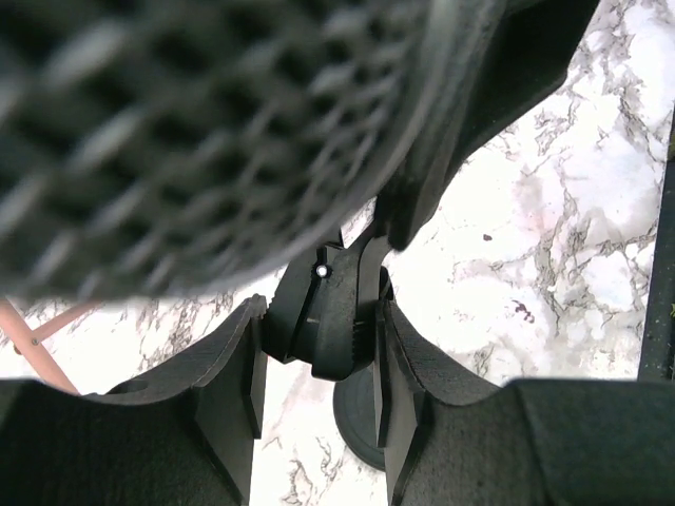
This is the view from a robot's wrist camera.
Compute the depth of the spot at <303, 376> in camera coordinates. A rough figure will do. roughly 377 mm
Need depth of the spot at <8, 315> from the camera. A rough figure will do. roughly 287 mm
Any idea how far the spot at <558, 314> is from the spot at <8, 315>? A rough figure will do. roughly 426 mm
